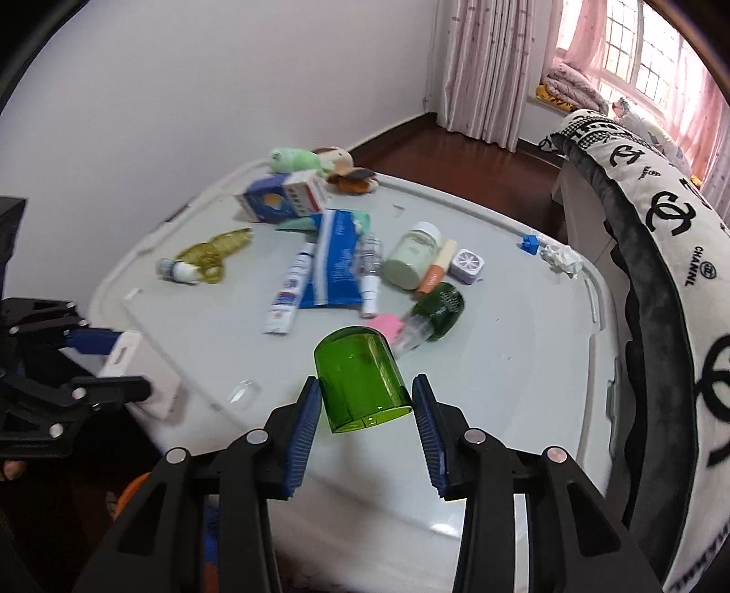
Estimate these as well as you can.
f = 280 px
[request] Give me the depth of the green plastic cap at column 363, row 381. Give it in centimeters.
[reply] The camera is 11 cm from the green plastic cap at column 363, row 381.
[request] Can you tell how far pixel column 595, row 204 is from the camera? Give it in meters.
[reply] I'd estimate 0.56 m.
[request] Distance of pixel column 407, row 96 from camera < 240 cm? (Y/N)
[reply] Y
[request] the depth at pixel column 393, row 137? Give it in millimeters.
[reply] Around 1380 mm.
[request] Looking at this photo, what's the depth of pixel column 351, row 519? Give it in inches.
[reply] Approximately 6 in.
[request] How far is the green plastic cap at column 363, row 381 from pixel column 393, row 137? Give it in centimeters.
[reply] Straight line: 166 cm.
